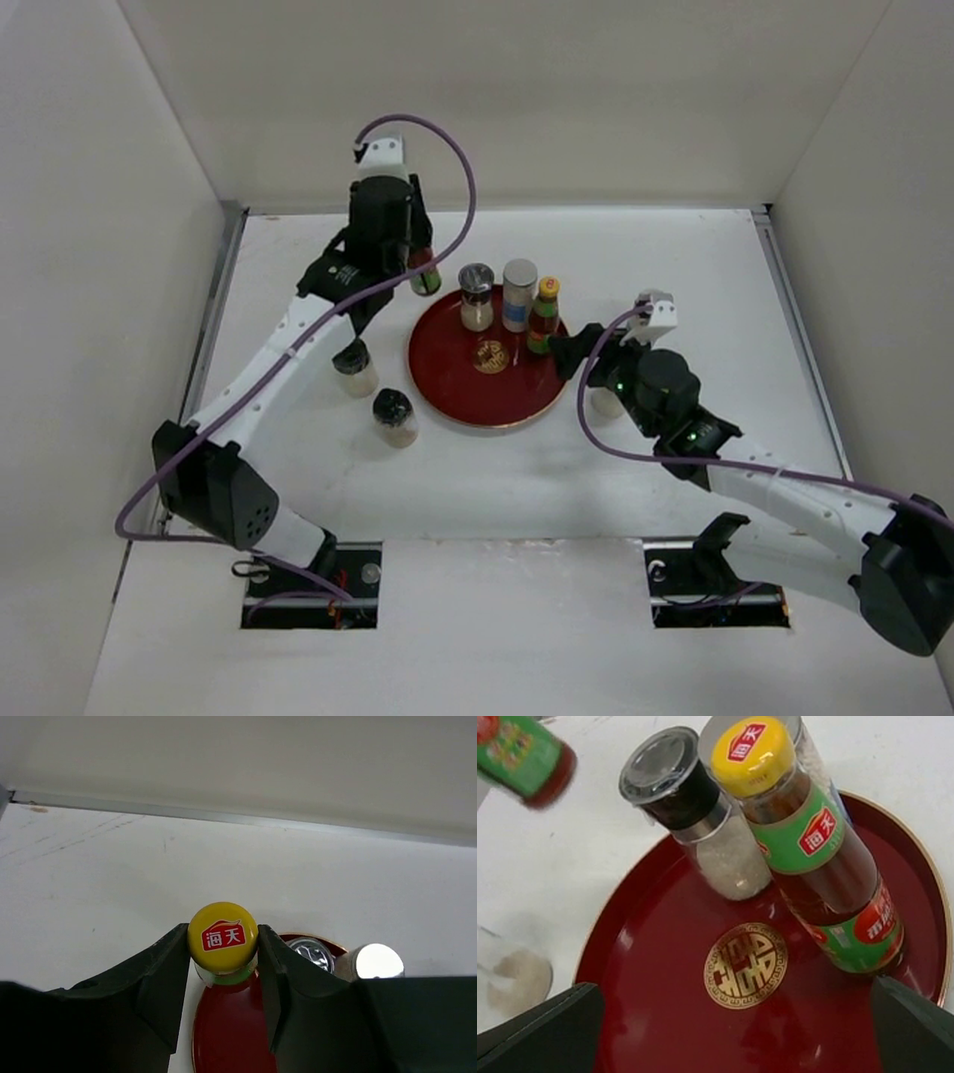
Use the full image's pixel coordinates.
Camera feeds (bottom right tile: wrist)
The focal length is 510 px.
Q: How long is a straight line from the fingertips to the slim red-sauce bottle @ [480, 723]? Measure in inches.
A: 9.7 inches
